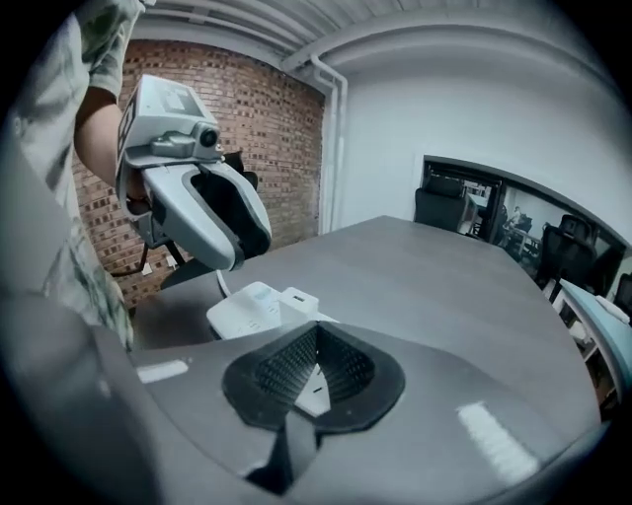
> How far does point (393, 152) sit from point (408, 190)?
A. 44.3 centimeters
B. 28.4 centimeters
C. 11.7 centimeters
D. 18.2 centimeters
A
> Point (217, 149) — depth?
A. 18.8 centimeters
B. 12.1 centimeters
B
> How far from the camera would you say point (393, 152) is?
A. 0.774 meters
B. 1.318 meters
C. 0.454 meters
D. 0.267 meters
B
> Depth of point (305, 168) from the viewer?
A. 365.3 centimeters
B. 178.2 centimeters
B
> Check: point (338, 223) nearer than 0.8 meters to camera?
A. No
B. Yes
A
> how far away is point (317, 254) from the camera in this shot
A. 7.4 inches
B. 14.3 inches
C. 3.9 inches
B
